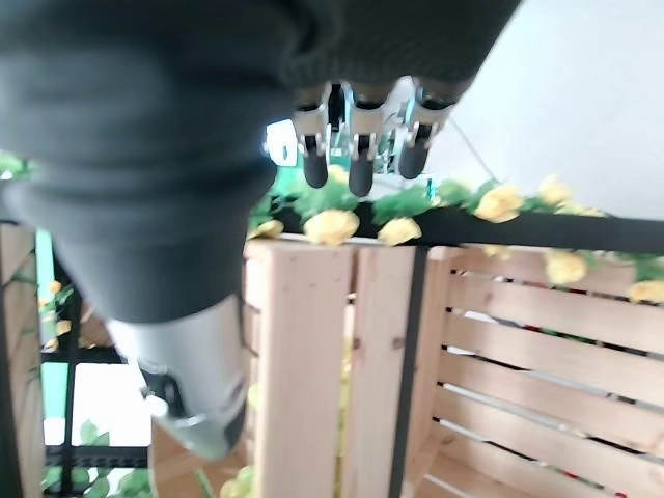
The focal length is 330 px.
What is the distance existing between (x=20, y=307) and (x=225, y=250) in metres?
0.520

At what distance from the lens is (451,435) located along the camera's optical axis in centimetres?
60.1

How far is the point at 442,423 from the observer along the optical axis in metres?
0.613

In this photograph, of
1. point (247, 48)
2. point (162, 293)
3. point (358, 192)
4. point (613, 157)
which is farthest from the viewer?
point (613, 157)

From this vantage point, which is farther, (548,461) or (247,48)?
(548,461)

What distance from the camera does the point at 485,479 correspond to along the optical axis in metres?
0.546

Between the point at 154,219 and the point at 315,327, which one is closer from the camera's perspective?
the point at 154,219

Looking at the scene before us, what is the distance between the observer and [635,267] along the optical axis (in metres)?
0.279

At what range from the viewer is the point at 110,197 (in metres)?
0.062

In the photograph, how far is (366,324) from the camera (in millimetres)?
238

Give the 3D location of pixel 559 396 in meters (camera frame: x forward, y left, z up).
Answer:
(0.504, -0.375, -0.203)

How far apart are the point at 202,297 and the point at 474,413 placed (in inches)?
25.07

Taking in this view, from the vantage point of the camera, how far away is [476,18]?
67mm

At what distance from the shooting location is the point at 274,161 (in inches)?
3.04

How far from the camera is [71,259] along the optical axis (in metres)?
0.072

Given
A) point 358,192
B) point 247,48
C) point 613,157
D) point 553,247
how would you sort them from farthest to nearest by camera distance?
point 613,157
point 553,247
point 358,192
point 247,48

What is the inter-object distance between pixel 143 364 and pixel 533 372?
0.610 meters

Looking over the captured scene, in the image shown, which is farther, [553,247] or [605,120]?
[605,120]

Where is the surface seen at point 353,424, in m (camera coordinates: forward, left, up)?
(0.241, -0.028, -0.117)

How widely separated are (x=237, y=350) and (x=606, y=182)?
1.242 m

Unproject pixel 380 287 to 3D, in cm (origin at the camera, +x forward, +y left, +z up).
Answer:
(24.2, -4.8, -1.7)

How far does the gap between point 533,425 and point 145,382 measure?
0.624m

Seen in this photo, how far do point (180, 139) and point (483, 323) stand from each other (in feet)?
2.052
